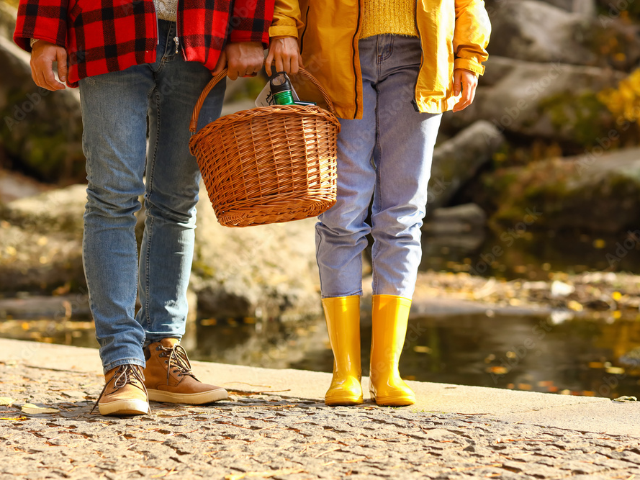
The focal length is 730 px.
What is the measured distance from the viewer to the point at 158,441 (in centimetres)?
175

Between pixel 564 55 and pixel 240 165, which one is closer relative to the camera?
pixel 240 165

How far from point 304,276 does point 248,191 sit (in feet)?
11.1

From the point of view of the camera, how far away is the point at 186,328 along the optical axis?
472 cm

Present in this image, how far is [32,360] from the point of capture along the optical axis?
293 centimetres

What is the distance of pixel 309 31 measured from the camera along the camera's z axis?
2.28 meters

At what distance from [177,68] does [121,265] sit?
61 centimetres

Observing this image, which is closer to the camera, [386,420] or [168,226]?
[386,420]

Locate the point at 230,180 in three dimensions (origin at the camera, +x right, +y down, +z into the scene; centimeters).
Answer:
(-24, -16, 197)

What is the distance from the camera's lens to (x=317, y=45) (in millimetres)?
2242

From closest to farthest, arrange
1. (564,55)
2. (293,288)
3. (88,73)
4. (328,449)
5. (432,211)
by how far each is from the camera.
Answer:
(328,449)
(88,73)
(293,288)
(432,211)
(564,55)

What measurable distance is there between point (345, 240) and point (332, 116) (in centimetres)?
40

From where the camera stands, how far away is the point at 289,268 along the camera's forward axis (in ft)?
17.2

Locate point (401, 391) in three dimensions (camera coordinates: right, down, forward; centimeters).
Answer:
(25, 46, 219)

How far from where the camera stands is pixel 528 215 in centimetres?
1247

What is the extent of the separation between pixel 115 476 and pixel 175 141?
1084 millimetres

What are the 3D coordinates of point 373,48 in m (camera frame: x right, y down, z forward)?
(0.17, -0.59, 2.25)

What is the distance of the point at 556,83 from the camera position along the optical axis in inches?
574

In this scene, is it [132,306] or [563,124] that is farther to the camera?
[563,124]

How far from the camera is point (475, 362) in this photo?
12.4 feet

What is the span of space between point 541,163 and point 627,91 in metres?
2.21

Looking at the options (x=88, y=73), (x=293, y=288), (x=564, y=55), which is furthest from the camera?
(x=564, y=55)

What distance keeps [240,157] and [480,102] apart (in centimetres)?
1399
